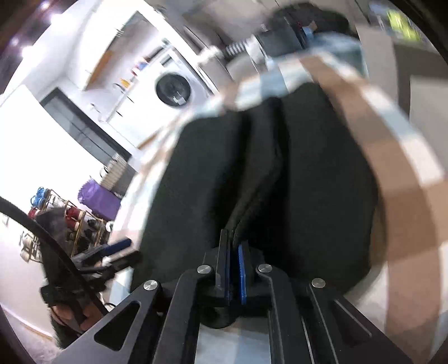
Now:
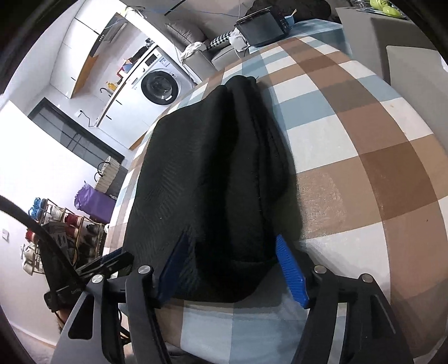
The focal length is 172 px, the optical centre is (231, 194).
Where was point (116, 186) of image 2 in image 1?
[121, 184]
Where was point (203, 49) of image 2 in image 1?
[220, 56]
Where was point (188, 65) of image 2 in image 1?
[203, 70]
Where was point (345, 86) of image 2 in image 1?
[363, 116]
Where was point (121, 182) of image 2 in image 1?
[127, 182]
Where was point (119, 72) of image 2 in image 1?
[134, 69]
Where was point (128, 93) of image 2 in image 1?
[141, 91]
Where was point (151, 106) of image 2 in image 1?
[163, 107]
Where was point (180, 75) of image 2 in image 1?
[193, 78]
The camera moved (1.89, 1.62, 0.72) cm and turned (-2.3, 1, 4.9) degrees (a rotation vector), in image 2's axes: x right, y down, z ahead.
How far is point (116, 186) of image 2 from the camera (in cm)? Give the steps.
In image 1: (121, 184)
Lens distortion: too large to triangulate
Depth by eye ≈ 148.8 cm
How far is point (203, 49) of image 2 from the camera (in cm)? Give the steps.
In image 1: (220, 56)
Lens distortion: too large to triangulate
Depth by eye ≈ 132.0 cm
